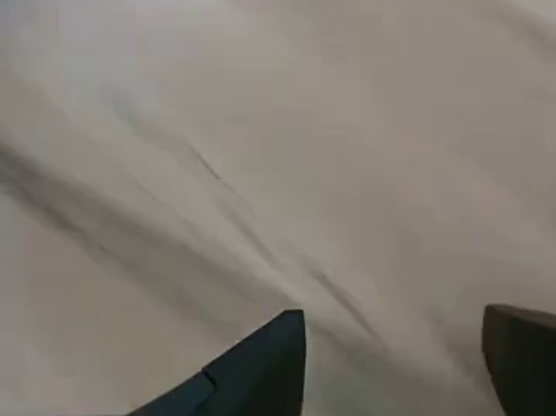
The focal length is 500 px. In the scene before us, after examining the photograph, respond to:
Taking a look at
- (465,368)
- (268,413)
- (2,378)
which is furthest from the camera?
(2,378)

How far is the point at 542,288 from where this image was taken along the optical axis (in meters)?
0.107

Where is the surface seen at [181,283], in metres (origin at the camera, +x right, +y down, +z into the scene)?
(-0.027, 0.022, 0.150)

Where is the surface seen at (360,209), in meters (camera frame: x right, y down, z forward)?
(0.022, 0.000, 0.133)

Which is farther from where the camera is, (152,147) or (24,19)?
(24,19)

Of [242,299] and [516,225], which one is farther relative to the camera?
[242,299]

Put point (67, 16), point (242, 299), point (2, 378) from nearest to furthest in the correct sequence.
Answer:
point (242, 299) < point (2, 378) < point (67, 16)

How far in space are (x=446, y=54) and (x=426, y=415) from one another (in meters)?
0.095

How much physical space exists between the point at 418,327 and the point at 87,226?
0.367 feet

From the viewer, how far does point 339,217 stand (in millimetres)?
135

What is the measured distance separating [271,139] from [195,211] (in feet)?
0.102

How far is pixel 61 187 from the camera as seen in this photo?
18.3 cm

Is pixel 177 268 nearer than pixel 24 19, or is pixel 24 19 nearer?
pixel 177 268

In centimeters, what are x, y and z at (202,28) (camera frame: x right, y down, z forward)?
(-2.5, -6.0, 17.8)

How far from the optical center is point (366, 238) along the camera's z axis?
13.0cm

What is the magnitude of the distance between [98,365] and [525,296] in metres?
0.121

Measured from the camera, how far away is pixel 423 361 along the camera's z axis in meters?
0.114

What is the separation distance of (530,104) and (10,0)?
0.210m

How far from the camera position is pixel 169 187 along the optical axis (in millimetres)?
162

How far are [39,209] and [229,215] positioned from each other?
2.93 inches

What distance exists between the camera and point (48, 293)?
0.559 feet

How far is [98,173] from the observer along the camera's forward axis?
0.177m

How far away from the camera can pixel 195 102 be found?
0.554ft
